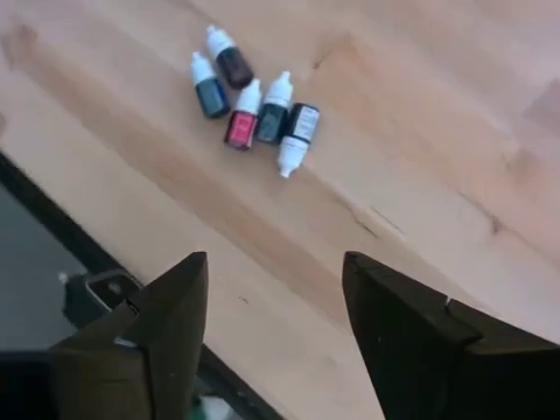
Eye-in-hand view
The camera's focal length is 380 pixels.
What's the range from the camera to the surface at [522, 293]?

Looks like 24.0 cm.

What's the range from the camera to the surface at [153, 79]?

Looks like 27.8 cm.

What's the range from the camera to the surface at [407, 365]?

Looks like 8.1 cm.

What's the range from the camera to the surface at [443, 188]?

Looks like 24.8 cm.

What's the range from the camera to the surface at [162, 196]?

Looks like 27.4 cm.

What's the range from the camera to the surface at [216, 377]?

Looks like 26.3 cm.

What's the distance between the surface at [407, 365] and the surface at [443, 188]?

About 18.9 cm, straight-line.

